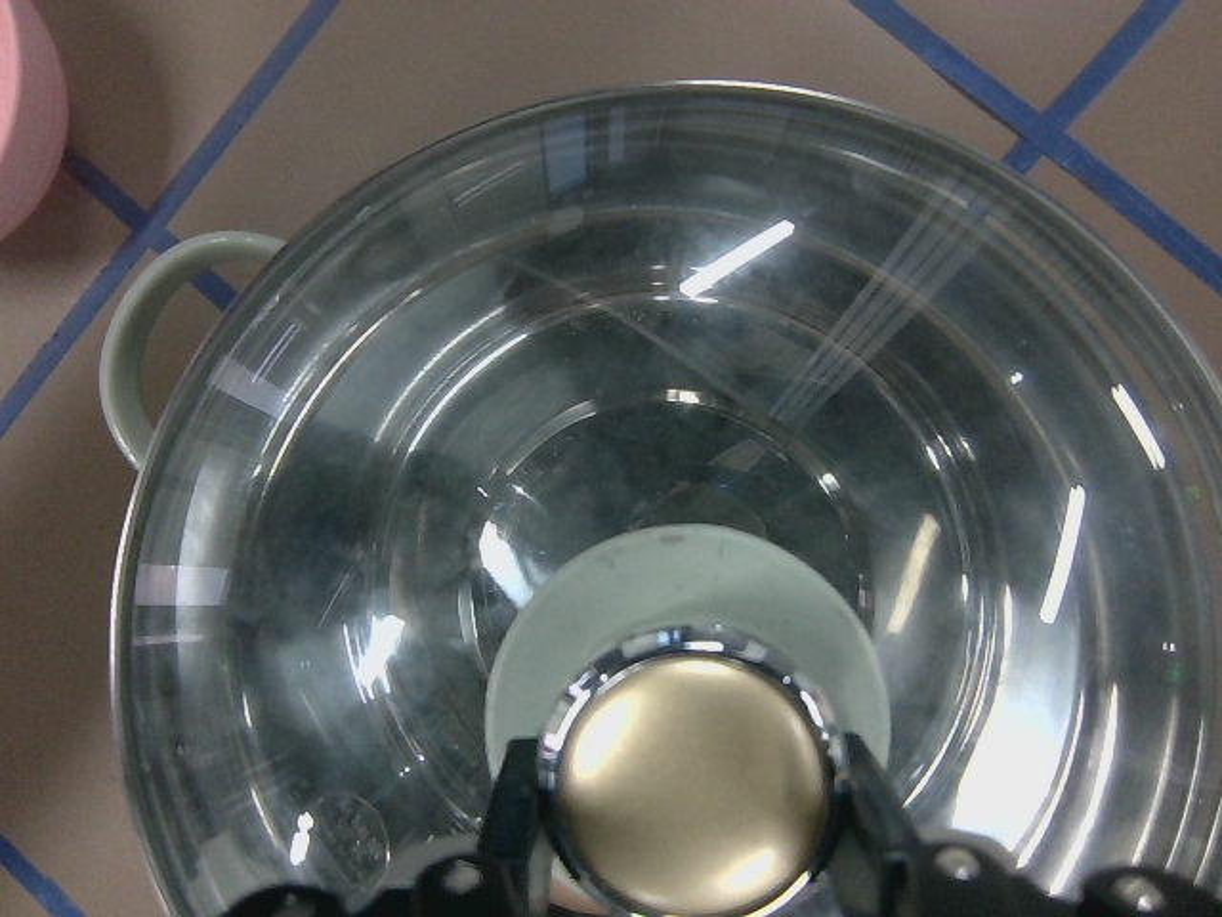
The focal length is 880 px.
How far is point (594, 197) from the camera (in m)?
0.216
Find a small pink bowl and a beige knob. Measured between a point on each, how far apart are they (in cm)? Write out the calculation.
Small pink bowl: pixel (31, 75), depth ≈ 30.1 cm
Beige knob: pixel (694, 782), depth ≈ 13.8 cm
Gap across the image ≈ 28.1 cm
Depth gap = 30.1 − 13.8 = 16.3 cm
Distance = √(gap across the image² + depth gap²) = √(28.1² + 16.3²) = 32.5 cm
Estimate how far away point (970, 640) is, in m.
0.256
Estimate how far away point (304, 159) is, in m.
0.342
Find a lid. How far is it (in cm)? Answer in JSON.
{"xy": [569, 402], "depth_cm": 27.7}
